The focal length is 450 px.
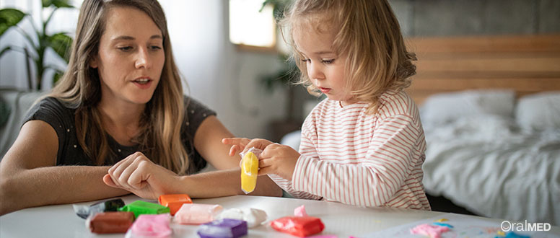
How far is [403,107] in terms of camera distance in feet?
3.06

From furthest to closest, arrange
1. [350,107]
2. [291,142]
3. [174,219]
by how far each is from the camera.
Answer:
[291,142] > [350,107] > [174,219]

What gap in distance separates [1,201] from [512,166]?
6.90ft

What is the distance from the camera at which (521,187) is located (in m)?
2.07

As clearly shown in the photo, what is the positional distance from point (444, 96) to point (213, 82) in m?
1.99

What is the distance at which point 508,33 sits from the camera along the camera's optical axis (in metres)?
4.07

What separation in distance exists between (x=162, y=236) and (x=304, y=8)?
0.56m

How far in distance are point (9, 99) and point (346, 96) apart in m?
1.69

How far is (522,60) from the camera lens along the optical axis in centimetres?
403

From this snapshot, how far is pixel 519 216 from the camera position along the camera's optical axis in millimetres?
2037

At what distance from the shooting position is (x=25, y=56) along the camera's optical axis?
2371mm

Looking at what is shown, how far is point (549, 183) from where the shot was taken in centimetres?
204

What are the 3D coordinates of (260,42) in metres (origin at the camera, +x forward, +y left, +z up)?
(4.57, 0.19, 0.78)

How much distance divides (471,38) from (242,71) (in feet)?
7.03

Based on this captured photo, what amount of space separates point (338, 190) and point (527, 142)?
6.84ft

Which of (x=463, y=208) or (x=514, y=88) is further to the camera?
(x=514, y=88)

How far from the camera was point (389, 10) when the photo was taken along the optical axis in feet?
3.26

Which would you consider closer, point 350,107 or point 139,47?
point 350,107

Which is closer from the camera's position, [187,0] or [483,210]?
[483,210]

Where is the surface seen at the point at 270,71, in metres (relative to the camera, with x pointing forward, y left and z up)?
(4.68, 0.10, 0.50)

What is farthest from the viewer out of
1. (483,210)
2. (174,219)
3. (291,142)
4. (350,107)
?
(291,142)

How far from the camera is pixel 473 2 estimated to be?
162 inches

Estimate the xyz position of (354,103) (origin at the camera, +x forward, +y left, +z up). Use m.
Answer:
(1.07, -0.18, 0.04)
